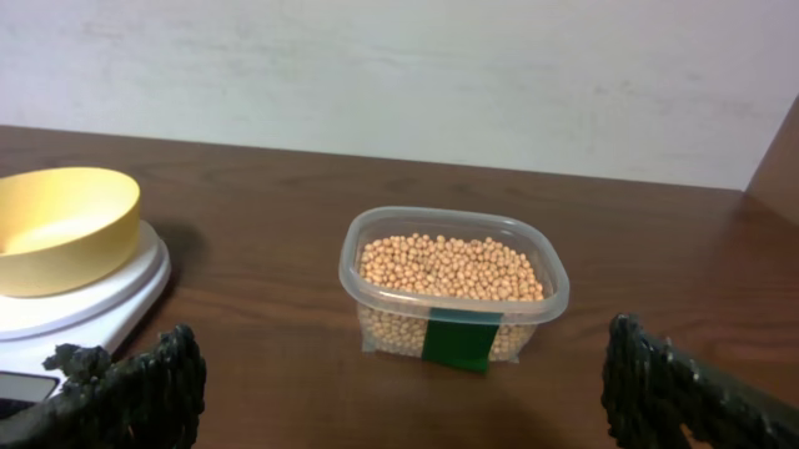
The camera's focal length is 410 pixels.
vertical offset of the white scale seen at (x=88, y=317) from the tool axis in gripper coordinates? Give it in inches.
For the arm to point straight at the white scale seen at (x=88, y=317), its up/down shift in the gripper's frame is 3.9 inches down.
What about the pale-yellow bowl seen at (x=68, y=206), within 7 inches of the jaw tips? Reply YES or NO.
NO
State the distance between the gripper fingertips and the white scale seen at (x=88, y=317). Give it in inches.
Looks like 10.8 inches.
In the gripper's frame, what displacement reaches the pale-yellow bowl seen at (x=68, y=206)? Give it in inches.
Go 10.5 inches to the left, 2.0 inches down and 8.9 inches forward.
